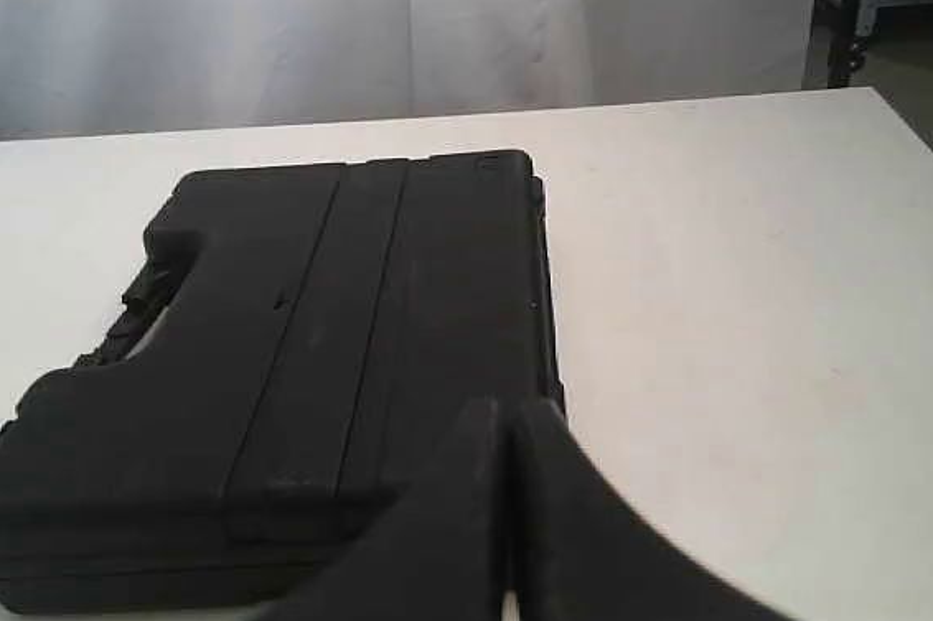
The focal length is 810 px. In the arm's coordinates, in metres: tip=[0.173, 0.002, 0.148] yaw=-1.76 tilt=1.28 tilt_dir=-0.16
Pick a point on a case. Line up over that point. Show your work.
Case: at (285, 364)
Going straight down, the gripper lands: below the image
Error right in the image ~ -0.095 m
Error up in the image ~ 0.171 m
Image right, in the arm's axes = (cos(yaw), sin(yaw)) = (cos(-1.76), sin(-1.76)) = (-0.188, -0.982)
Image up, in the arm's axes = (-sin(yaw), cos(yaw)) = (0.982, -0.188)
Move = error right * image right + error up * image up = -0.095 * (-0.188, -0.982) + 0.171 * (0.982, -0.188) = (0.186, 0.061) m
New position = tip + move = (0.173, 0.002) + (0.186, 0.061) = (0.359, 0.063) m
Distance to move = sqrt(0.186**2 + 0.061**2) = 0.196 m
Lined up already (within 0.02 m)? 0.196 >= 0.02, so no
